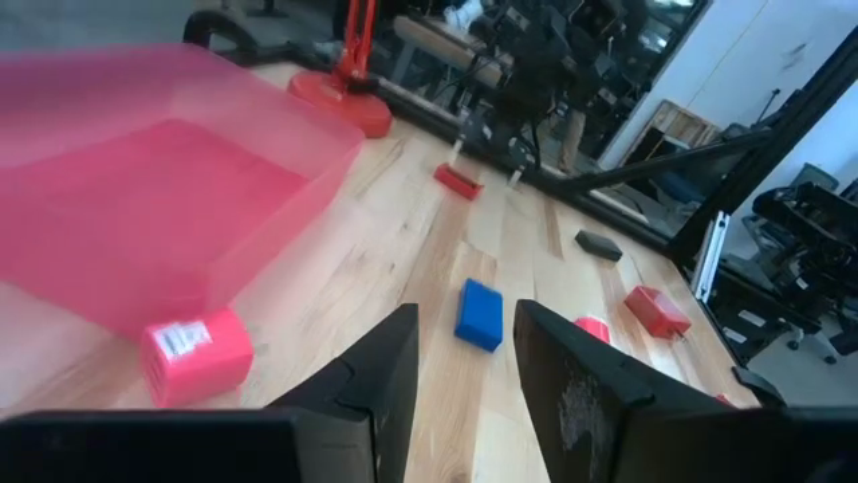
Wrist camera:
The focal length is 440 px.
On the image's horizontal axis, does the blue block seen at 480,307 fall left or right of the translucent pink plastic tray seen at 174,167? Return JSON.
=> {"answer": "right"}
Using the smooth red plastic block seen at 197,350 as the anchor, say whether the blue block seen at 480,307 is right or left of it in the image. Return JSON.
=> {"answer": "right"}
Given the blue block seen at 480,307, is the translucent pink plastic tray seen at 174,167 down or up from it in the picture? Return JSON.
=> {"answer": "up"}
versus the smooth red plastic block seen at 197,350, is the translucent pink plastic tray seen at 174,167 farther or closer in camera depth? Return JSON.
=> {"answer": "farther"}
